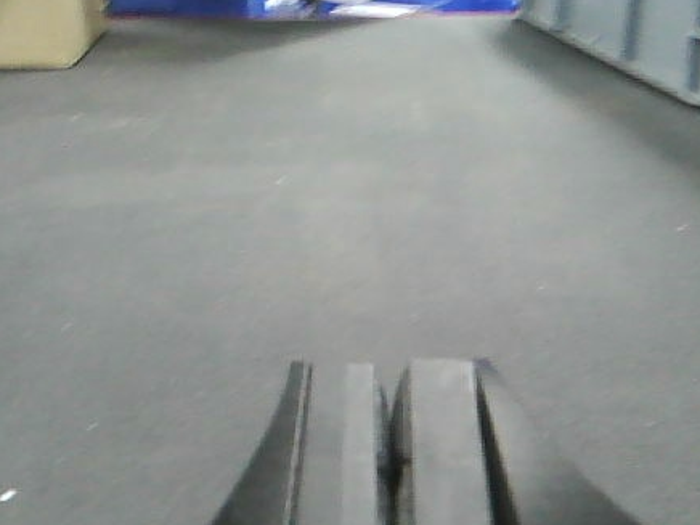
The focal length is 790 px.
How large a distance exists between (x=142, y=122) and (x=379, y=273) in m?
0.40

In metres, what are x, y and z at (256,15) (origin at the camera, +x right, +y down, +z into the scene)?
(-0.167, -0.440, 1.393)

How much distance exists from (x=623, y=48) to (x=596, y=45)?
0.278 feet

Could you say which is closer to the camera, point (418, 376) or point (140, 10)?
point (418, 376)

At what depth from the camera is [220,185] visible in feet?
2.09

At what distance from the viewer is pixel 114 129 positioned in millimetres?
775

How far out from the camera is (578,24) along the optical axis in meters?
1.04

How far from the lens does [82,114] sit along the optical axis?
82.0cm

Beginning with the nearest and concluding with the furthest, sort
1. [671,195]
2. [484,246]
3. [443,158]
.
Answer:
[484,246] < [671,195] < [443,158]

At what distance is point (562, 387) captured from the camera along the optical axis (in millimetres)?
388

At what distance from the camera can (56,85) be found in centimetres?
92.6

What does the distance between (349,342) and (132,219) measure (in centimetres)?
23.1

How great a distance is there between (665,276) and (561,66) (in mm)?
529

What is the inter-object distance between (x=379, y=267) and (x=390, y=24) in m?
0.82

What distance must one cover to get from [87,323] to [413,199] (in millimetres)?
258

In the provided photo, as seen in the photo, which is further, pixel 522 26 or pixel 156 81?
pixel 522 26

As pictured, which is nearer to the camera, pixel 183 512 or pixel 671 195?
pixel 183 512

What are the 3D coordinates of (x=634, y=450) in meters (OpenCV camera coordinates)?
(0.122, 0.080, 0.347)

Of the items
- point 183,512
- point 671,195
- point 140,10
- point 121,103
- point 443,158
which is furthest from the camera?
point 140,10

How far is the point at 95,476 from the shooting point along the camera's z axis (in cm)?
34.3

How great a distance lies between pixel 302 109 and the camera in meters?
0.83

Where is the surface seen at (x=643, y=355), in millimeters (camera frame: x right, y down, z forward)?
(150, 48, 410)

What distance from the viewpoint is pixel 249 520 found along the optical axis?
0.259 ft
